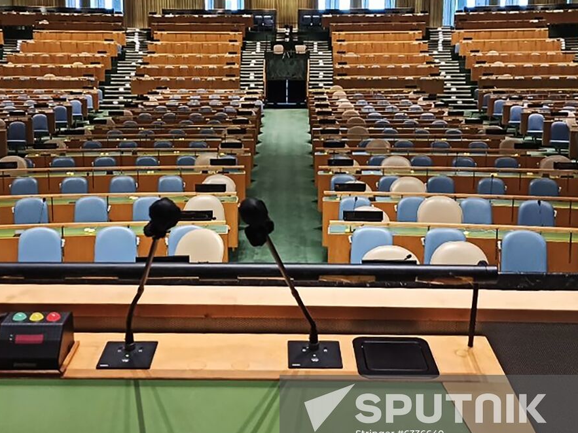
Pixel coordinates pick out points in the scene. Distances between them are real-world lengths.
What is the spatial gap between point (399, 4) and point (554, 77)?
1136 cm

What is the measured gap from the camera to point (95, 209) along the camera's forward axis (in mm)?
5603

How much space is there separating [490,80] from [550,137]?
4962 mm

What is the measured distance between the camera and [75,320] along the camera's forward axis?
6.00 ft

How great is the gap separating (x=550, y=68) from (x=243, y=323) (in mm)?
15422

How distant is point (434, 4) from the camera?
25.2 metres

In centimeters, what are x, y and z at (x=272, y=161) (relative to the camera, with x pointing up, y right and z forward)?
(84, -25, 1034)

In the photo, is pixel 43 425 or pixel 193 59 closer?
pixel 43 425

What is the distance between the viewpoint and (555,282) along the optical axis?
197 cm

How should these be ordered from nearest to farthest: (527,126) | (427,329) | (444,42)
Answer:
(427,329) → (527,126) → (444,42)

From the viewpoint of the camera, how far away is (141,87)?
16029 mm

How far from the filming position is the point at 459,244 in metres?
4.30

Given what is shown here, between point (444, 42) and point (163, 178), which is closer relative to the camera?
point (163, 178)

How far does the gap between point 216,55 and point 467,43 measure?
264 inches

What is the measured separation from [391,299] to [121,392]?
0.76 metres

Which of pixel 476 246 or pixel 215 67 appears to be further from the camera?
pixel 215 67

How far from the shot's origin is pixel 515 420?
57.7 inches

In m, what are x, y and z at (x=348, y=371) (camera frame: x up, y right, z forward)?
(-0.36, 0.14, 1.60)

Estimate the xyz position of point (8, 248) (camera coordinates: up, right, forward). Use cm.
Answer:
(-22, -198, 477)

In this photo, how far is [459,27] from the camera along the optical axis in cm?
2018

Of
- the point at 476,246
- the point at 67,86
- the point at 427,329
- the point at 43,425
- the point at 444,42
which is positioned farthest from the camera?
the point at 444,42

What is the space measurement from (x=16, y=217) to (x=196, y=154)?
2987 millimetres

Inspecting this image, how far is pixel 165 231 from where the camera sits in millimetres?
1411
